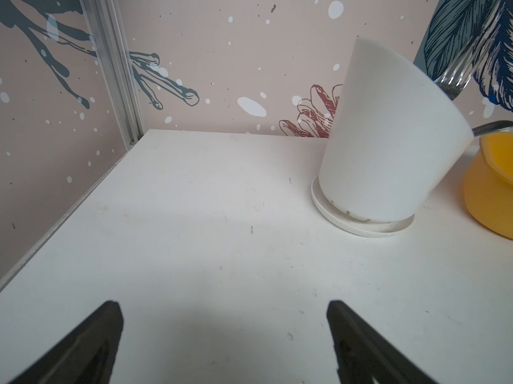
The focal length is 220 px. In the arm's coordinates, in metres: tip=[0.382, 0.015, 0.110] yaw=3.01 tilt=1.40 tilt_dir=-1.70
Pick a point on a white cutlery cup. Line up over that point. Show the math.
White cutlery cup: pixel (401, 135)
Spot straight below the gripper: (227, 383)
Gap right in the picture: about 0.145 m
Gap up in the picture: about 0.123 m
Picture right, in the arm's axes = (cos(yaw), sin(yaw)) = (cos(3.01), sin(3.01)) = (-0.991, 0.131)
Picture up, in the arm's axes = (-sin(yaw), cos(yaw)) = (-0.131, -0.991)
Move = gap right * picture right + gap up * picture up = 0.145 * (-0.991, 0.131) + 0.123 * (-0.131, -0.991) = (-0.160, -0.103) m
Target = tip + move = (0.382, 0.015) + (-0.160, -0.103) = (0.222, -0.088) m
Length of the move = sqrt((-0.160)^2 + (-0.103)^2) = 0.190 m
Already lined up (within 0.02 m)? 0.190 >= 0.02, so no
